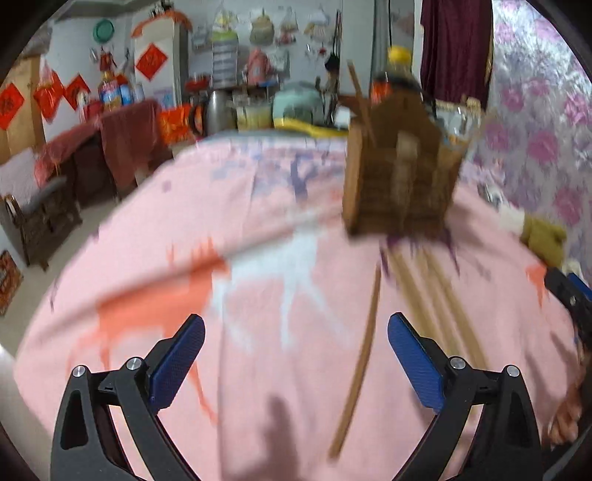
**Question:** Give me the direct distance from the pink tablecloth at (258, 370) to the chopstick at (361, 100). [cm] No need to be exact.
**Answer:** 26 centimetres.

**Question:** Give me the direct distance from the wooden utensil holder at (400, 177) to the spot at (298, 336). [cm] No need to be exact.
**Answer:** 21 centimetres.

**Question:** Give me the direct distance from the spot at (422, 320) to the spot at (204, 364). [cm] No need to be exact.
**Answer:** 21 centimetres.

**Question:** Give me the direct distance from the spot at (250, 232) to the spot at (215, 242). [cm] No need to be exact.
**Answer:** 5 centimetres.

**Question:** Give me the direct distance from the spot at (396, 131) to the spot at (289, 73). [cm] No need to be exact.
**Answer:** 231 centimetres.

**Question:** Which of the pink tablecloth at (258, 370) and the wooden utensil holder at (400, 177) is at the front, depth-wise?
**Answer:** The pink tablecloth.

